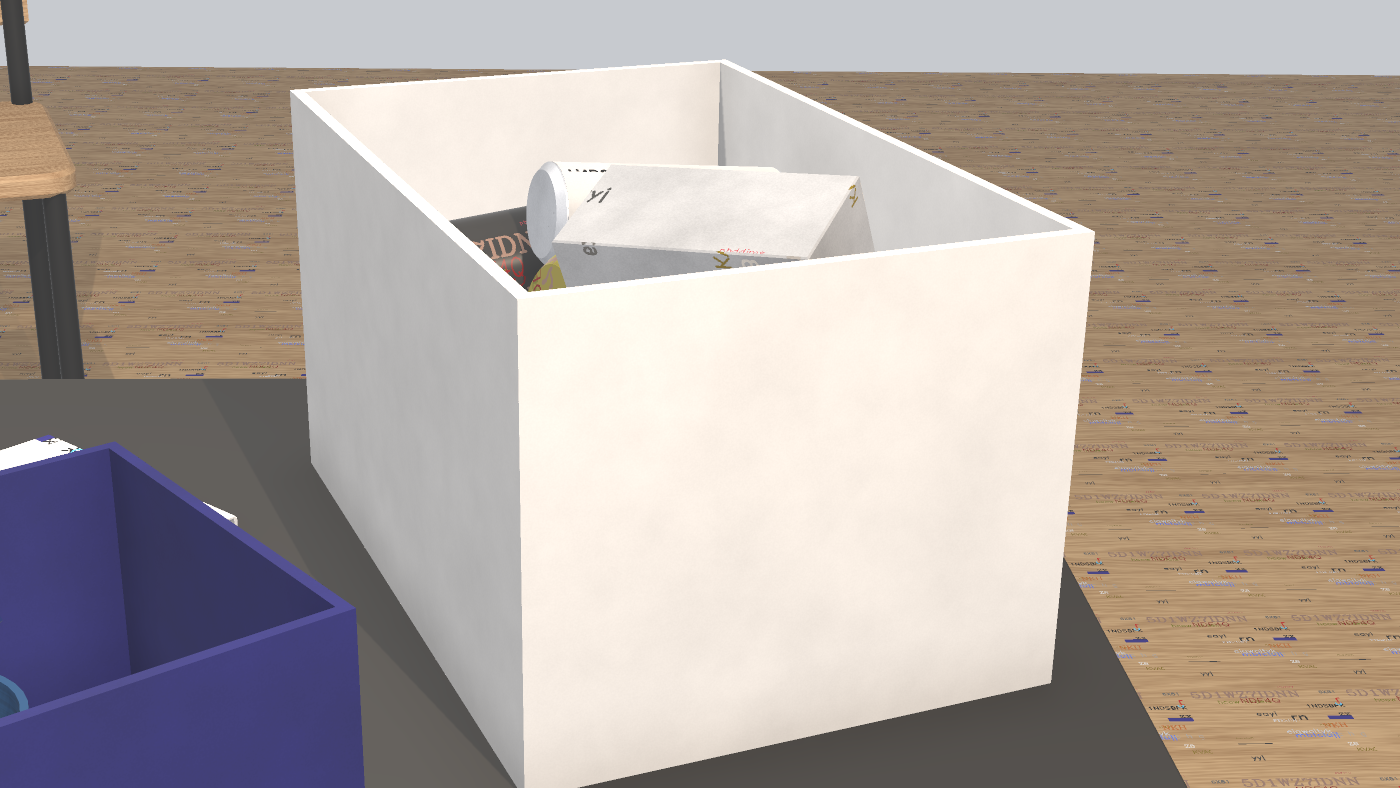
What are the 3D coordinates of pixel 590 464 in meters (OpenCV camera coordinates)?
(-0.043, 0.028, 0.769)

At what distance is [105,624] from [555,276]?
0.863ft

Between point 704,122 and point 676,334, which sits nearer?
point 676,334

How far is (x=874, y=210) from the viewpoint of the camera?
3.264ft

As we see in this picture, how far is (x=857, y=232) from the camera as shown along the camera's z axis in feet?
2.748

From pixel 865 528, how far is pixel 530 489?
0.516ft

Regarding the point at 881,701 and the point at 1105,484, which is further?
the point at 1105,484

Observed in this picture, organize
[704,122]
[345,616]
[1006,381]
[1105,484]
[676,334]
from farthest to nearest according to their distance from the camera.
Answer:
[1105,484] > [704,122] > [1006,381] > [676,334] > [345,616]

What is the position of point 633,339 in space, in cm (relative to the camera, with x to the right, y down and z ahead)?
(-2.6, -2.1, 75.7)

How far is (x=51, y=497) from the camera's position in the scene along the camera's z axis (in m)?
0.833

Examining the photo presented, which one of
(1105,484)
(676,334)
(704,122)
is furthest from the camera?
(1105,484)

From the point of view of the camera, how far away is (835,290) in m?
0.787

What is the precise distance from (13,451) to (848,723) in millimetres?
531

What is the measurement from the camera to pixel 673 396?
77.3 centimetres

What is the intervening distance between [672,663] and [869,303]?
0.172m

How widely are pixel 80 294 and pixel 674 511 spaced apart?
2.758 m

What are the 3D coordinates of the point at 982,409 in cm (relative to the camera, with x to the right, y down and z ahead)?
(12.2, 0.7, 83.9)

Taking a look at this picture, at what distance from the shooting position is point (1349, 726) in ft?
6.823

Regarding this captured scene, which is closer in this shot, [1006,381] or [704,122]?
[1006,381]

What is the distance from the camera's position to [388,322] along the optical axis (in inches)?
36.18

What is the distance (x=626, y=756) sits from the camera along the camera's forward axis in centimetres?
82.5

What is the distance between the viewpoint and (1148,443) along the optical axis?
2.806m

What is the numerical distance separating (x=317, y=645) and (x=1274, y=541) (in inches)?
79.07
